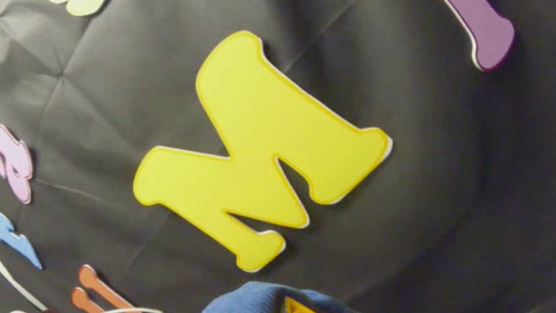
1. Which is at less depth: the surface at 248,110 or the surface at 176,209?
The surface at 248,110
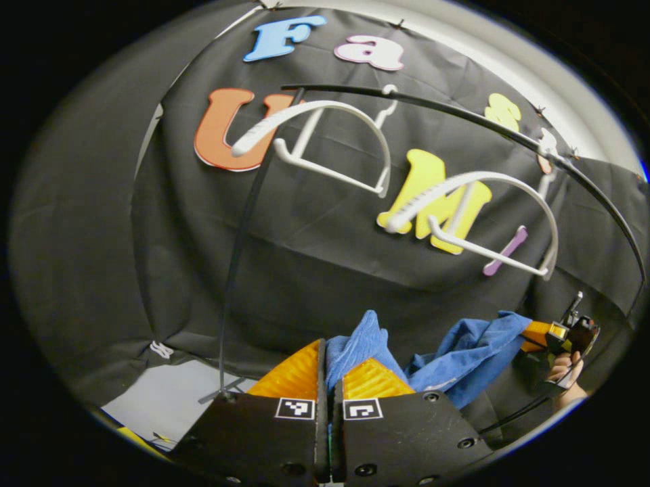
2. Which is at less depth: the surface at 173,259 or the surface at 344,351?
The surface at 344,351
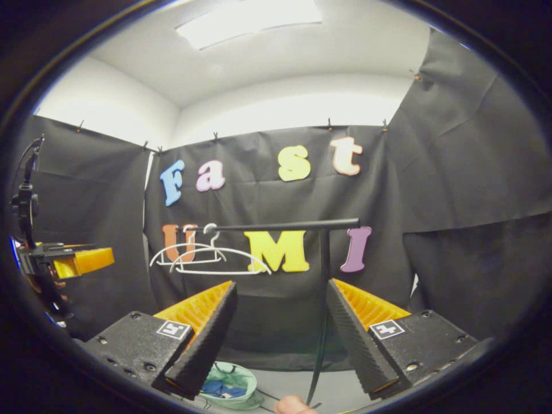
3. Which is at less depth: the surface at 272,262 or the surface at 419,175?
The surface at 419,175
